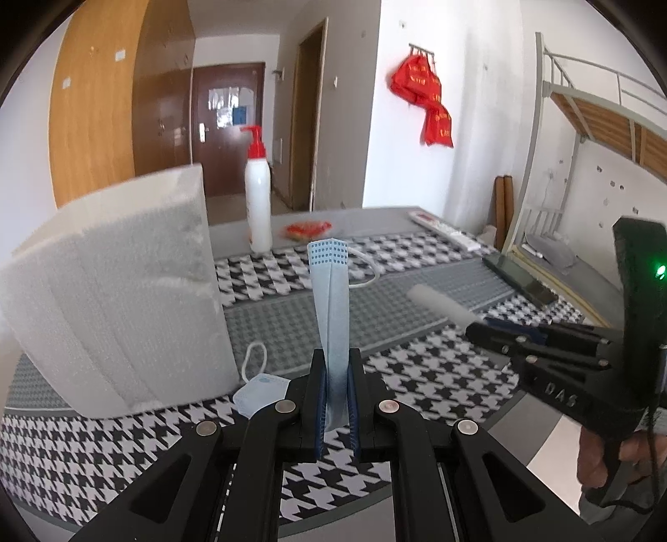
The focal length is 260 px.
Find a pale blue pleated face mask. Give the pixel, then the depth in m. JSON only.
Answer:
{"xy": [332, 309], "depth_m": 0.098}

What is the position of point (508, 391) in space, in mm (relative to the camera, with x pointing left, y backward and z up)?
(-177, -203, -104)

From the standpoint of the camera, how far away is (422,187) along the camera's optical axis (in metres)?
1.56

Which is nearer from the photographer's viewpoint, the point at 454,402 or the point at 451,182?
the point at 454,402

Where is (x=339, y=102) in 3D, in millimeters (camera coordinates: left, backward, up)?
(-29, -1406, 1277)

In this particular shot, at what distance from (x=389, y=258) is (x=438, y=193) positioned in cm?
153.1

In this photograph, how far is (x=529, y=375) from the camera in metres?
0.10

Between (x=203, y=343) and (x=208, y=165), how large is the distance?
380.0 cm

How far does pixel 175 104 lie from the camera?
163.6cm

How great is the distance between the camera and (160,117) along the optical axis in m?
1.22

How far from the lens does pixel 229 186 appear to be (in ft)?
10.96

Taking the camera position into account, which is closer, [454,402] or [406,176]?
[454,402]

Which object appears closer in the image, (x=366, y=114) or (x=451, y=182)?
(x=366, y=114)

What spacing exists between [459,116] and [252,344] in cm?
190.1

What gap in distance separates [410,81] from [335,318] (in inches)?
58.23

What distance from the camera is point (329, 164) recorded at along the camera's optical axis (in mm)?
1740

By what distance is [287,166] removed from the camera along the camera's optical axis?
8.872 feet

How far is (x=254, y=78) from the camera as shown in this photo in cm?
252.2
